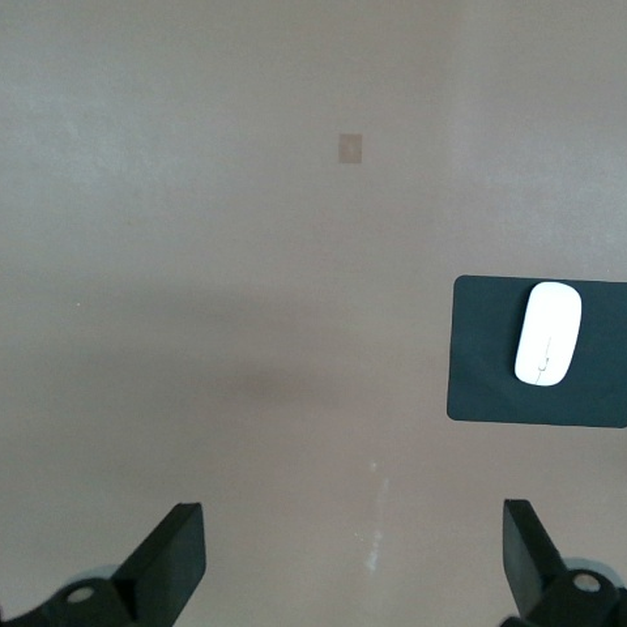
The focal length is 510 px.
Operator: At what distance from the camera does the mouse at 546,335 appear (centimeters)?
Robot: 53.7
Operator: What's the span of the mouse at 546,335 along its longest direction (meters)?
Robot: 0.111
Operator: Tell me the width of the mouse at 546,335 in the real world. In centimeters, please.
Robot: 6.0
